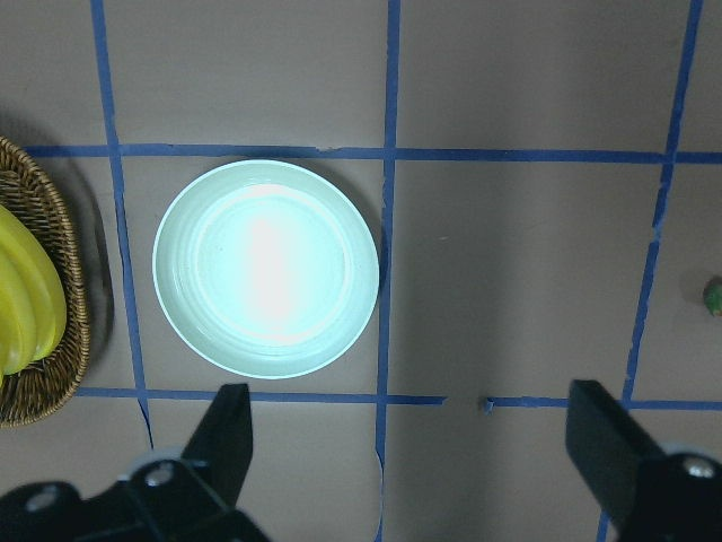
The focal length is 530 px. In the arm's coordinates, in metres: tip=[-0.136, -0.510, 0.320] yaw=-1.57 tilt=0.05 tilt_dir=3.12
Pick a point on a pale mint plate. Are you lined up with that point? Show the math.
Pale mint plate: pixel (266, 262)
Going straight down, the gripper lands at: (391, 221)
Error right in the picture ≈ -0.112 m
Error up in the picture ≈ -0.035 m
Picture right, in the arm's axes = (cos(yaw), sin(yaw)) = (cos(-1.57), sin(-1.57)) = (0.001, -1.000)
Picture up, in the arm's axes = (-sin(yaw), cos(yaw)) = (1.000, 0.001)
Move = error right × picture right + error up × picture up = -0.112 × (0.001, -1.000) + (-0.035) × (1.000, 0.001) = (-0.035, 0.112) m
New position = tip + move = (-0.136, -0.510) + (-0.035, 0.112) = (-0.171, -0.398) m
Distance to move = √((-0.035)² + 0.112²) = 0.117 m
Lined up (within 0.02 m)? 0.117 ≥ 0.02, so no
